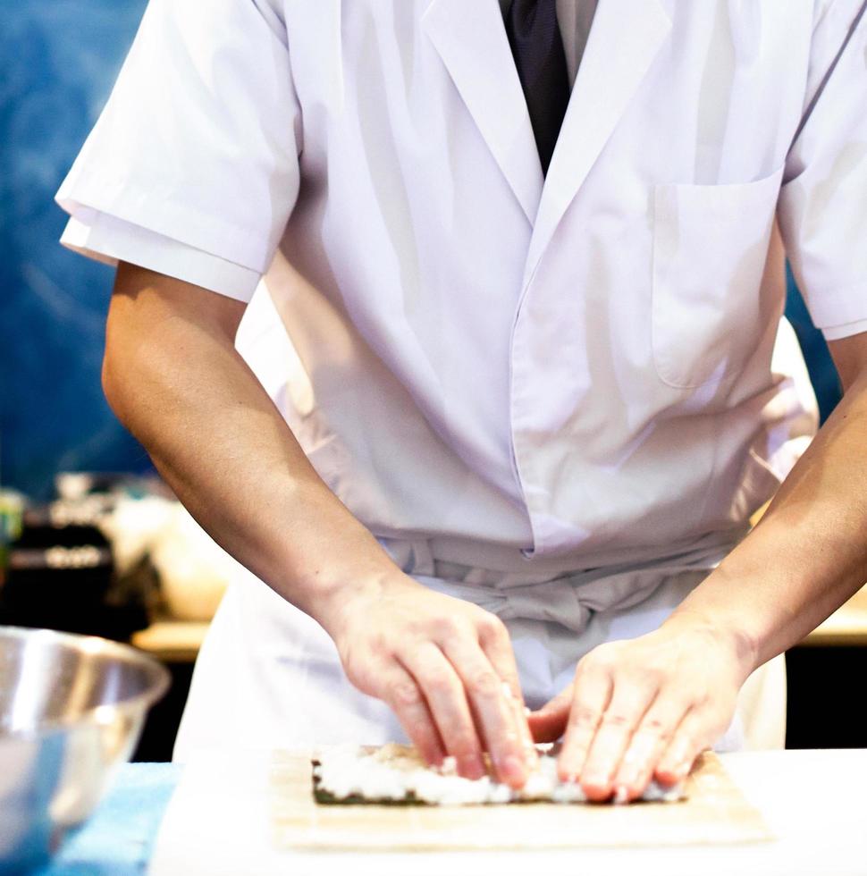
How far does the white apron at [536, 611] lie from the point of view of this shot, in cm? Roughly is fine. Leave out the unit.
137
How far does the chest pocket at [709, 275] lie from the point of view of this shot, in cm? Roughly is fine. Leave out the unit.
134
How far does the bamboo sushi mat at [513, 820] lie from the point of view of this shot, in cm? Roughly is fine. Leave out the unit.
106
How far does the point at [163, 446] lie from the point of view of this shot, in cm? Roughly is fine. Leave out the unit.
129
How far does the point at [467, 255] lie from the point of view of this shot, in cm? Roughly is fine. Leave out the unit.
132
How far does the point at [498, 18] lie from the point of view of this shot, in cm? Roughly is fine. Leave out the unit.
132
